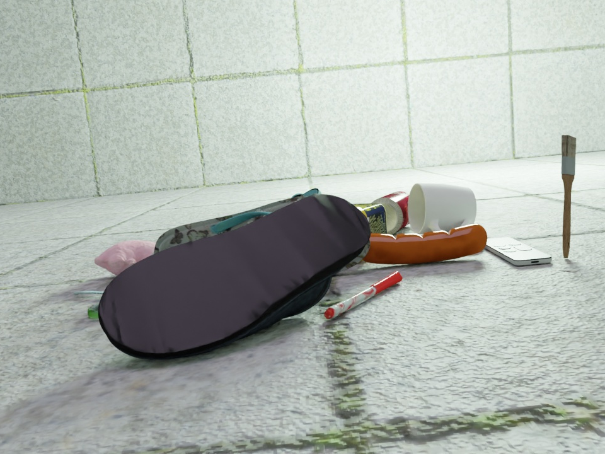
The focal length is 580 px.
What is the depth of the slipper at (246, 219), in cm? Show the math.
Edges: (160, 235), (368, 251)
Real size across the line of sight ~ 25.1 cm
Size in pixels = sqrt((368 - 160)**2 + (251 - 235)**2) = 209 px
Distance from the camera = focal length * real size / size in pixels = 580 * 25.1 / 209 = 69.7 cm
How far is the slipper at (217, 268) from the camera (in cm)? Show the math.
Edges: (102, 330), (370, 229)
Real size across the line of sight ~ 26.8 cm
Size in pixels = sqrt((370 - 102)**2 + (330 - 229)**2) = 286 px
Distance from the camera = focal length * real size / size in pixels = 580 * 26.8 / 286 = 54.3 cm
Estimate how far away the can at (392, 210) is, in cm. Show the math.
Edges: (394, 192), (394, 234)
Real size across the line of sight ~ 7.2 cm
Size in pixels = 234 - 192 = 42 px
Distance from the camera = focal length * real size / size in pixels = 580 * 7.2 / 42 = 99.4 cm
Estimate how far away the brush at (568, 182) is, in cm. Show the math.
Edges: (568, 134), (568, 257)
Real size across the line of sight ~ 14.4 cm
Size in pixels = 257 - 134 = 123 px
Distance from the camera = focal length * real size / size in pixels = 580 * 14.4 / 123 = 67.9 cm
